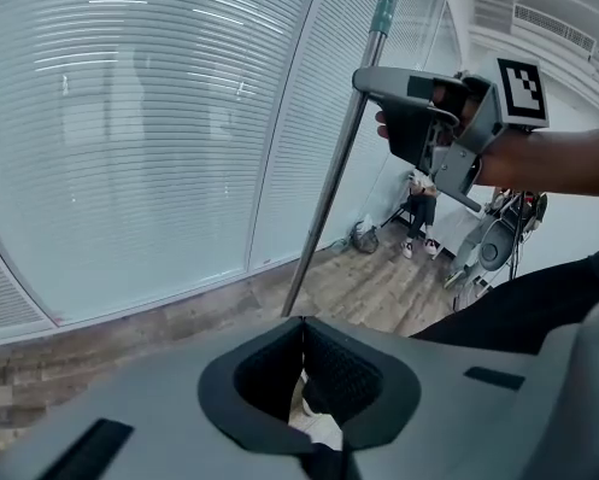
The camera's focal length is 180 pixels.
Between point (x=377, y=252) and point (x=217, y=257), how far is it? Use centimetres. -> 133.4cm
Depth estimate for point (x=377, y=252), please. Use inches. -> 61.9in
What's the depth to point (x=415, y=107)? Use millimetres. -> 125mm
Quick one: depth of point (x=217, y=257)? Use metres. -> 0.804m
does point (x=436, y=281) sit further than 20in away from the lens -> yes
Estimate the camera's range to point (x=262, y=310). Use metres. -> 0.841m
